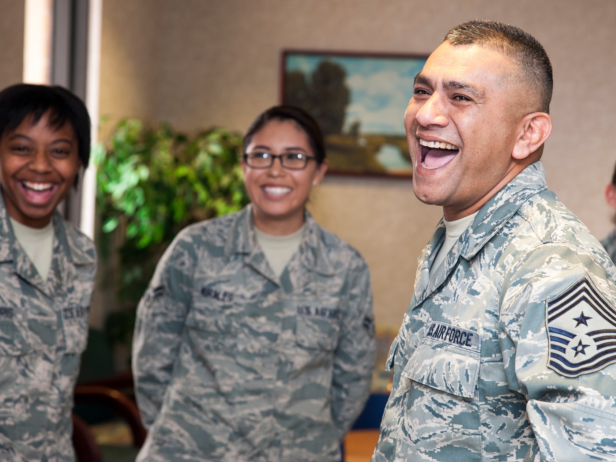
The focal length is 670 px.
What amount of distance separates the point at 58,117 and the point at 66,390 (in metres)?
0.80

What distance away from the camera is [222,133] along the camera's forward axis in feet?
14.5

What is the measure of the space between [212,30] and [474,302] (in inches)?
175

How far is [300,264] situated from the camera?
86.3 inches

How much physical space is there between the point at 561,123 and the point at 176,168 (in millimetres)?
2793

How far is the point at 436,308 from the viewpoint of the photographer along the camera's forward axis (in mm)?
1172

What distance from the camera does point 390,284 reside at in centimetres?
509

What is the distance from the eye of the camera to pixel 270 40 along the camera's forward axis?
5063 millimetres

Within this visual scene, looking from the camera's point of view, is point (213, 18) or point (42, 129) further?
point (213, 18)

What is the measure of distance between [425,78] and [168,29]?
4335mm

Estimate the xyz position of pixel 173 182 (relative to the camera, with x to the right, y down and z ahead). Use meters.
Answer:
(-0.84, -0.30, 4.23)

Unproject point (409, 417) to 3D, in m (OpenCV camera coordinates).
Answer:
(0.17, 0.32, 1.15)

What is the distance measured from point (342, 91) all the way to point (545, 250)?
4154 millimetres

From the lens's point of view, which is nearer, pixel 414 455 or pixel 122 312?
pixel 414 455

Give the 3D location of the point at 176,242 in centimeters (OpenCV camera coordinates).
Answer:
(-44, 4, 223)

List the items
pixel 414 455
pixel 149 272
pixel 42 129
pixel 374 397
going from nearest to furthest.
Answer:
pixel 414 455, pixel 42 129, pixel 374 397, pixel 149 272

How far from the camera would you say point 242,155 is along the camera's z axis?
2276mm

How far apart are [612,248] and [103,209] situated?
309cm

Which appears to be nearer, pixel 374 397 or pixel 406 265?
pixel 374 397

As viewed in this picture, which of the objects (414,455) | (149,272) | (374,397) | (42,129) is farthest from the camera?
(149,272)

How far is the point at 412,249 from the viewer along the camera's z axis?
5.06 meters

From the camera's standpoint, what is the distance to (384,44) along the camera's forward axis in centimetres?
497

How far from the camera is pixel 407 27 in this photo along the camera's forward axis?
4.95m
